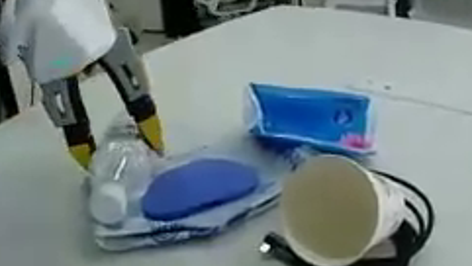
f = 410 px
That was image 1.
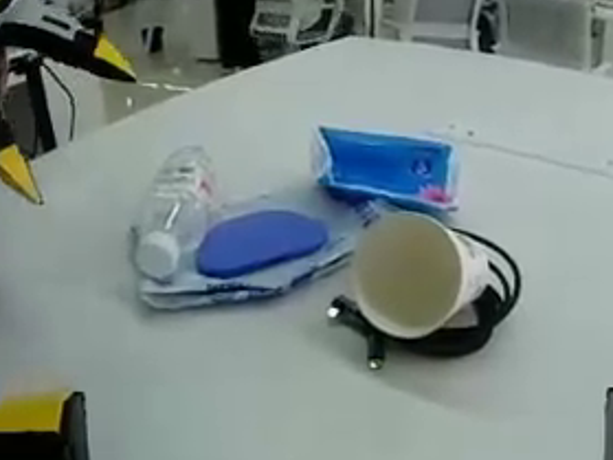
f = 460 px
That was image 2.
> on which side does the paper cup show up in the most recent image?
Right.
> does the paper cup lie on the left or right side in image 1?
Right.
